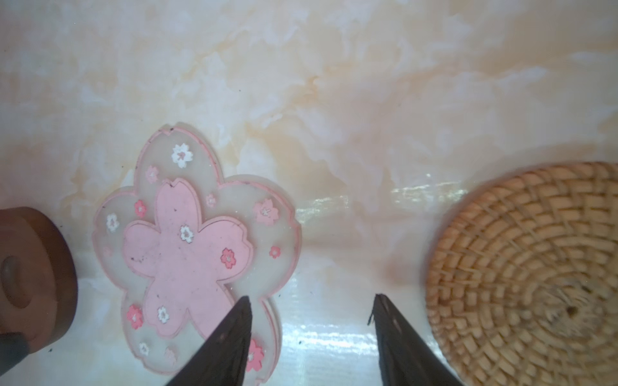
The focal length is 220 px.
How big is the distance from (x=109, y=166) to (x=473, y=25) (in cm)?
22.0

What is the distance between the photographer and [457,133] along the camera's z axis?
0.096 meters

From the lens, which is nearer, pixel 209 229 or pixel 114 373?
pixel 209 229

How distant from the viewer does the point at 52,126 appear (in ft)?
0.521

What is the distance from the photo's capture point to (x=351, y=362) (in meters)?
0.114

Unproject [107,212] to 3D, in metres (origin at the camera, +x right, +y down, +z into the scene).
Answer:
(-0.142, 0.016, 0.151)

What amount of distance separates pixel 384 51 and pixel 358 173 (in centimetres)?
5.4

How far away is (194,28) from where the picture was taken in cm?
12.5

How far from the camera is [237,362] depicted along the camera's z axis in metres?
0.083

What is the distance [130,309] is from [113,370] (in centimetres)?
5.0

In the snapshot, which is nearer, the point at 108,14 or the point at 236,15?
the point at 236,15

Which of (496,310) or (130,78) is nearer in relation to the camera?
(496,310)

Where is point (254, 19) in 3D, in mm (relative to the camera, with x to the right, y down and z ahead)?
(-30, -84, 116)

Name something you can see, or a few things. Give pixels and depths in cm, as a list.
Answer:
- flower coaster (180,247): 13.7 cm
- rattan coaster (535,273): 8.9 cm

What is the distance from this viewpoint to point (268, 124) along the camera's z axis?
11.7 centimetres

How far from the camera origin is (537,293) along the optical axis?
0.293 ft

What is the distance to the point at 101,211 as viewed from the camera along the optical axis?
0.153 m
